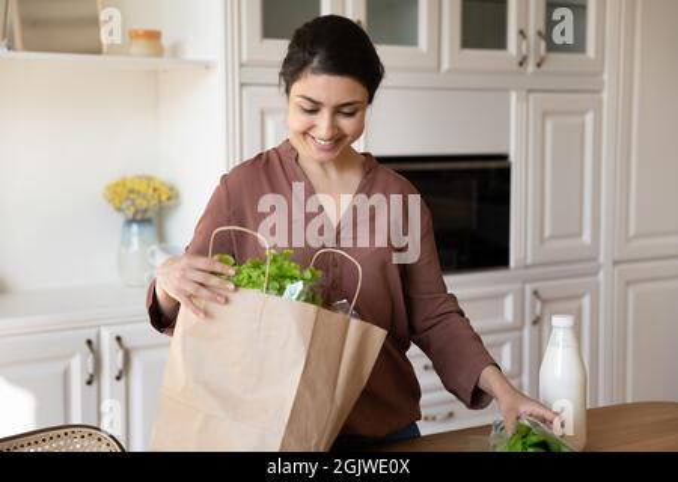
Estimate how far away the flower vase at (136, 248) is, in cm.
237.7
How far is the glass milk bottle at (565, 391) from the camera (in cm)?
112.9
